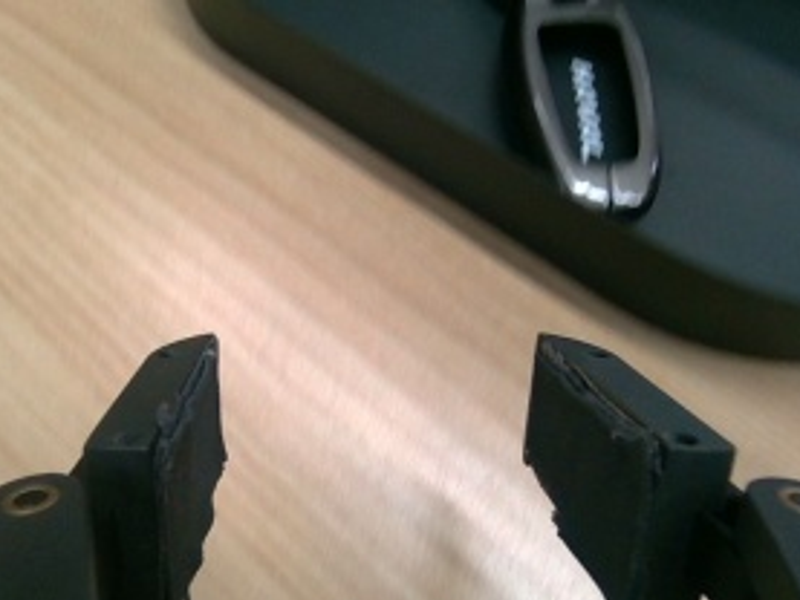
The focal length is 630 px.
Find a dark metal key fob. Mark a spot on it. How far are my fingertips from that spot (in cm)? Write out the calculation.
Where the fingertips would meet: at (372, 382), depth: about 11.2 cm
Dark metal key fob: at (590, 108), depth: about 18.2 cm
Forward = object depth - fingertip depth = 18.2 - 11.2 = 7.0 cm
Right of the fingertips: about 6.9 cm
Down from the fingertips: about -7.6 cm
Distance = sqrt(forward^2 + right^2 + down^2) = sqrt(7.0^2 + 6.9^2 + (-7.6)^2) = 12.4 cm
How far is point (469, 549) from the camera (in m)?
0.146
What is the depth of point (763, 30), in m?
0.210
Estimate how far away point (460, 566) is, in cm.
14.4
